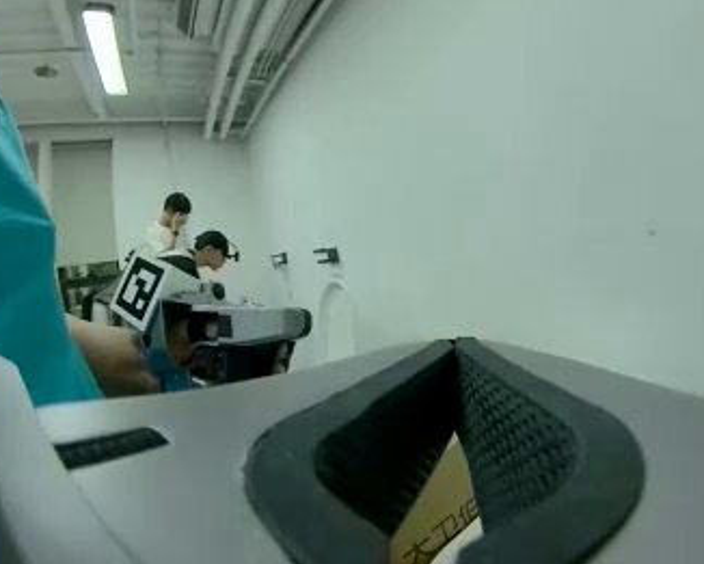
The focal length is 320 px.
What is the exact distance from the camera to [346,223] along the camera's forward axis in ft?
6.064

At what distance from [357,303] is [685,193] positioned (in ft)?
5.514

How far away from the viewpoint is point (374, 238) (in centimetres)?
162.2

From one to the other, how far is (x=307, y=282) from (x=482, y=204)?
184.1 centimetres

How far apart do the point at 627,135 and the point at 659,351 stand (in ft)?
1.762

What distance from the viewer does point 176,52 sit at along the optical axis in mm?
2373

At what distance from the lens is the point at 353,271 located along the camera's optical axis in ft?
6.271

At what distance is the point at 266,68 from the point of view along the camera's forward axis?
7.762 feet

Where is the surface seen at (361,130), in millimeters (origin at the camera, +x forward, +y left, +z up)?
(1509, -20, 729)

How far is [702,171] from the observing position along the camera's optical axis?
38.3 centimetres

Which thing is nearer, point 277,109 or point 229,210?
point 277,109

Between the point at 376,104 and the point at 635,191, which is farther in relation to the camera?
the point at 376,104

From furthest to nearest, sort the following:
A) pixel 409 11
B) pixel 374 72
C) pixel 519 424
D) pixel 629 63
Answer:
pixel 374 72, pixel 409 11, pixel 629 63, pixel 519 424

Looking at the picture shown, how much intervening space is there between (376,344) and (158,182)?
3.191 metres

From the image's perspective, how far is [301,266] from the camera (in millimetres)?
2694

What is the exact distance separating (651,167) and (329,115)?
1.699 metres

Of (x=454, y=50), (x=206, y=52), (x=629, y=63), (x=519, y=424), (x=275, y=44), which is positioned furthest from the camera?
(x=206, y=52)

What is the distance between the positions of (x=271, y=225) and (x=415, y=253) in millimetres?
2221

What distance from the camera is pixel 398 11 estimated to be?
1069 millimetres

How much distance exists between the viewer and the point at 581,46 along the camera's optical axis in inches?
20.16

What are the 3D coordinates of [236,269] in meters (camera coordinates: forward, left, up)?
(3.821, 1.287, 0.110)

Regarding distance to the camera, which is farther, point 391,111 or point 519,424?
point 391,111

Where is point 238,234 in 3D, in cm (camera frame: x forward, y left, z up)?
(391.5, 132.5, 50.4)
